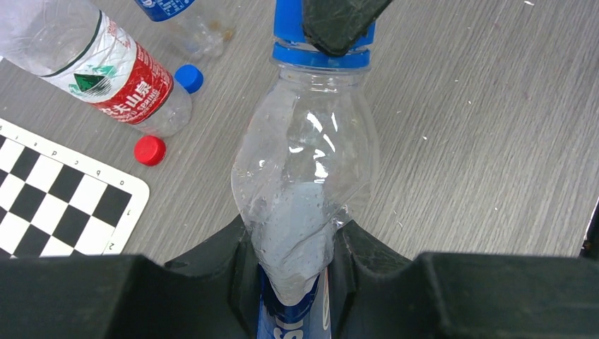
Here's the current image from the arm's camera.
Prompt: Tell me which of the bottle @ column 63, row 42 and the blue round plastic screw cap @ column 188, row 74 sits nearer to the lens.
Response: The bottle

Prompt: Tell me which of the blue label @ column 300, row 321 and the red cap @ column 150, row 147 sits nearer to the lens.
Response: The blue label

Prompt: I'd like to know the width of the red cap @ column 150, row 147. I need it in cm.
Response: About 3.3 centimetres

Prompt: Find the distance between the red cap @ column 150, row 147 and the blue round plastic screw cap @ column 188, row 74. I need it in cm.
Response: About 8.8 centimetres

